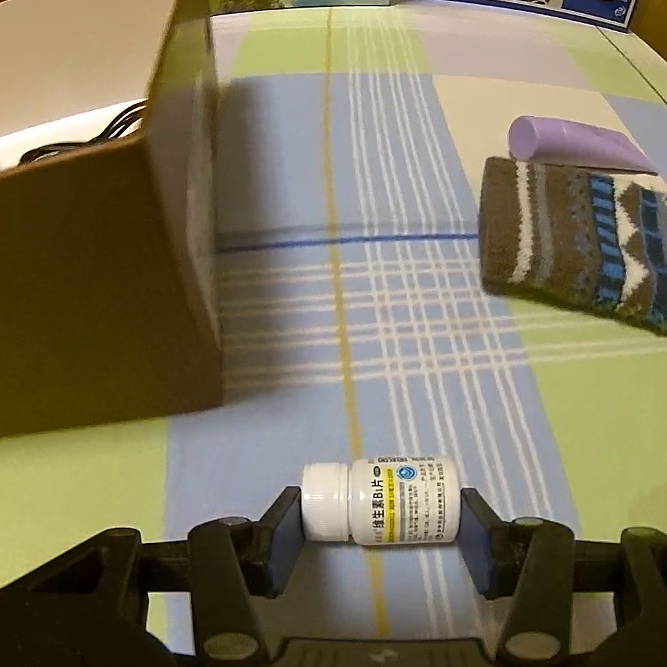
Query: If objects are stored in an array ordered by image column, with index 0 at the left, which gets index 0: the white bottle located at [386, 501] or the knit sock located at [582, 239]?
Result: The white bottle
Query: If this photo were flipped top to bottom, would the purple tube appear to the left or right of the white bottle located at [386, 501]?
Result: Right
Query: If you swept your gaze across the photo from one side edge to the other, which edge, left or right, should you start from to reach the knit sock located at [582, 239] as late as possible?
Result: Left
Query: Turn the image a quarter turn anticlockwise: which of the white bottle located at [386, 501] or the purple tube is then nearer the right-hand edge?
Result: The white bottle
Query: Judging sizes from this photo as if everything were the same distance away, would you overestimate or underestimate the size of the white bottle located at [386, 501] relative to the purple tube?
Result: Overestimate
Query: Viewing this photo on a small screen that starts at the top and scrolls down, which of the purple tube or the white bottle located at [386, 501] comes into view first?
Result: The purple tube
